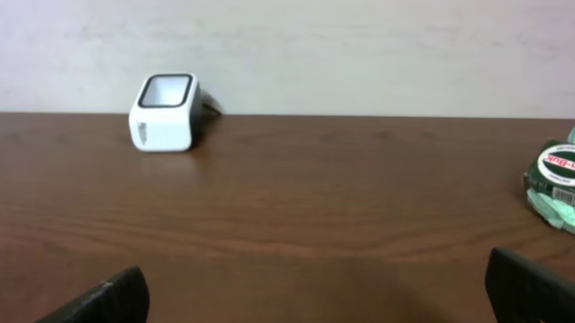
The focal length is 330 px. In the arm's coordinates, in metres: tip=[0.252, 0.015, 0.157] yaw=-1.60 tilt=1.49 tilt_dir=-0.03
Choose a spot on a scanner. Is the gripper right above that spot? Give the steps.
Scanner: at (166, 112)
Spot straight below the gripper: below the image
Error right in the image: about -0.198 m
Error up in the image: about 0.381 m
Image right, in the arm's axes = (cos(yaw), sin(yaw)) = (cos(-1.60), sin(-1.60)) = (-0.029, -1.000)
Image up, in the arm's axes = (-sin(yaw), cos(yaw)) = (1.000, -0.029)
Move = error right * image right + error up * image up = -0.198 * (-0.029, -1.000) + 0.381 * (1.000, -0.029) = (0.387, 0.187) m
Goal = tip + move = (0.252, 0.015) + (0.387, 0.187) = (0.639, 0.202) m
Length of the move = sqrt(0.387^2 + 0.187^2) = 0.430 m
Lined up (within 0.02 m)? 0.430 >= 0.02, so no
